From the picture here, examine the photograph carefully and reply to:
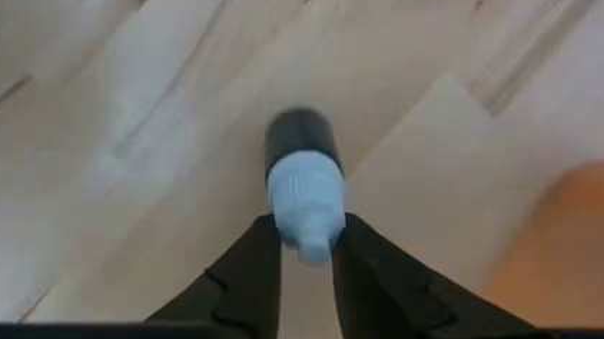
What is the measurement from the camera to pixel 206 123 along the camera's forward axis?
13.2 centimetres

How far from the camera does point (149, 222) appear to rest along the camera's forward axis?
131 millimetres

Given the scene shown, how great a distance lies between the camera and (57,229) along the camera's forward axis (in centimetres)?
12.7

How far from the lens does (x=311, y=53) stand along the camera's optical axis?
0.14 metres

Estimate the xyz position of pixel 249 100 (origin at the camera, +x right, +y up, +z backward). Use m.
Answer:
(-0.015, 0.020, -0.133)

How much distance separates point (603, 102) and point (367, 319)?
0.12 meters

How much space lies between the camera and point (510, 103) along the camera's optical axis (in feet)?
0.47

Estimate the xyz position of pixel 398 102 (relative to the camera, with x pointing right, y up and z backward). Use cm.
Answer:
(2.8, 2.0, -14.0)

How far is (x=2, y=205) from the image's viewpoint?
0.410ft

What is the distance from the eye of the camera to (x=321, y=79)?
136 mm

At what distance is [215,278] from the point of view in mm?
72

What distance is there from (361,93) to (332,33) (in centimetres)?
1.9

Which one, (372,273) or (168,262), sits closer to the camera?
(372,273)

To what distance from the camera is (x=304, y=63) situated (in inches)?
5.32

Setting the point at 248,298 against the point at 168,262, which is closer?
the point at 248,298

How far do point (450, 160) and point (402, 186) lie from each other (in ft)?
0.05

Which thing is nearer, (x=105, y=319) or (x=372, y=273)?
(x=372, y=273)

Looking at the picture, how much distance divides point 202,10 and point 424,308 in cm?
10.3

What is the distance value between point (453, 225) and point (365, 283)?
0.240 feet

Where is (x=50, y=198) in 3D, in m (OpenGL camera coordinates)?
(-0.071, -0.008, -0.127)
